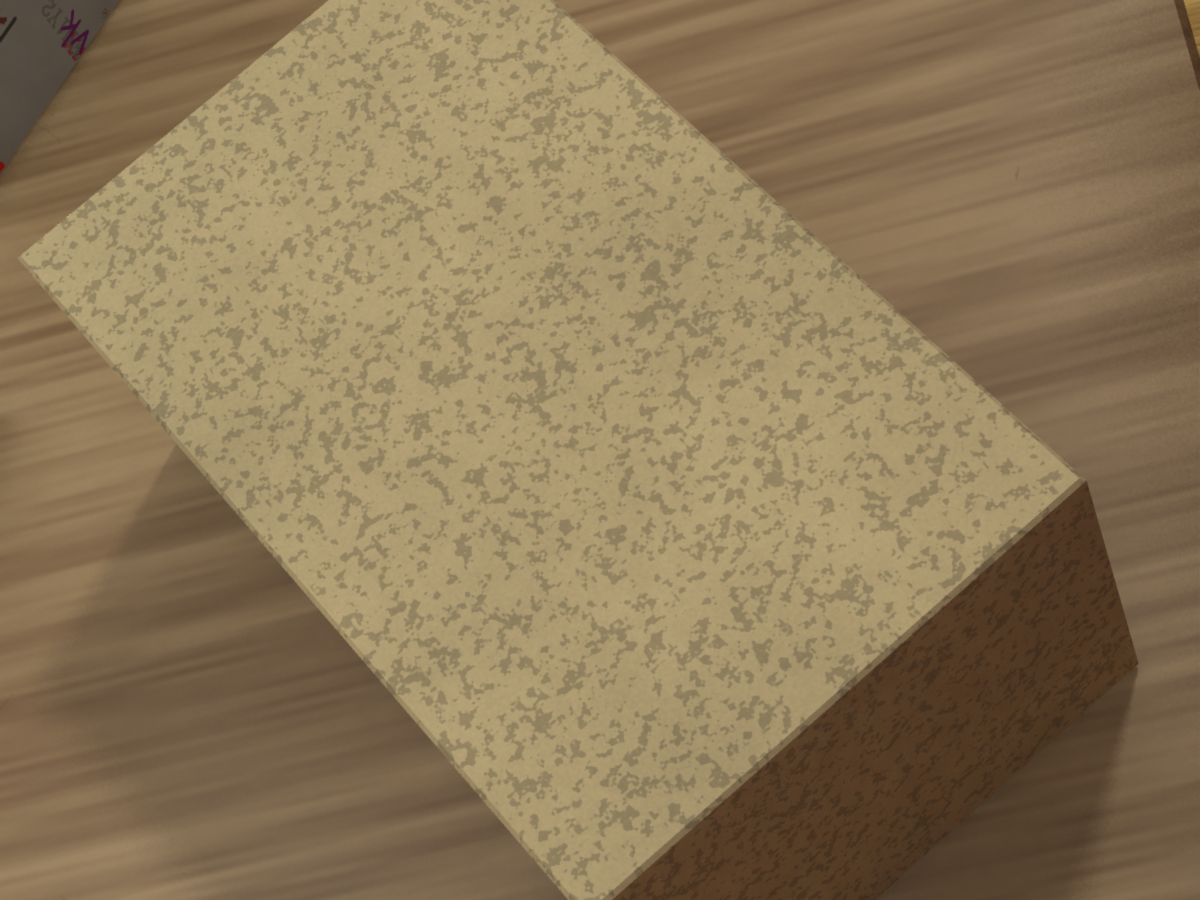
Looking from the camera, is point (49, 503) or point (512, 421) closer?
point (512, 421)

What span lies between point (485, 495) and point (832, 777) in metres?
0.076

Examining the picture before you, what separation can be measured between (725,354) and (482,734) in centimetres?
7.8

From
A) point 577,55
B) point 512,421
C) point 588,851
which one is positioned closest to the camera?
point 588,851

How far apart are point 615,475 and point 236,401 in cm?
7.5

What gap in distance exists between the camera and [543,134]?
1.734 feet

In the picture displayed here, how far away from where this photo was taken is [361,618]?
492mm

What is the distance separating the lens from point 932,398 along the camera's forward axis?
0.482m

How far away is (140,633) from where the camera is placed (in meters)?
0.596

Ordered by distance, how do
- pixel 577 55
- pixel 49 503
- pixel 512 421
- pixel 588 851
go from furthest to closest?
pixel 49 503 → pixel 577 55 → pixel 512 421 → pixel 588 851

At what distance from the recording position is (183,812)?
0.574 meters

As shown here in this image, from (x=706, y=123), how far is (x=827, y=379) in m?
0.140

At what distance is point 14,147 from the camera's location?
0.663m

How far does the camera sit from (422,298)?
20.44 inches

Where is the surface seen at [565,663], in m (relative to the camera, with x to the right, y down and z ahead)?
(-0.006, 0.035, 0.478)

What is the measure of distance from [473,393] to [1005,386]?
0.388 feet

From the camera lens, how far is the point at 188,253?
21.19 inches

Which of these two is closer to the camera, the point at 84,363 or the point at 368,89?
the point at 368,89

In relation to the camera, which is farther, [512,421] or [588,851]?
[512,421]

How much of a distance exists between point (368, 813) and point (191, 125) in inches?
5.38

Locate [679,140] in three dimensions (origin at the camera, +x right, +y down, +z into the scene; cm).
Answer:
(1.4, -5.5, 52.0)

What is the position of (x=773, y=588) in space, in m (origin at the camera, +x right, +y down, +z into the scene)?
(0.028, 0.023, 0.474)

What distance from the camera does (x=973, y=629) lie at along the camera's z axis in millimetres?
478
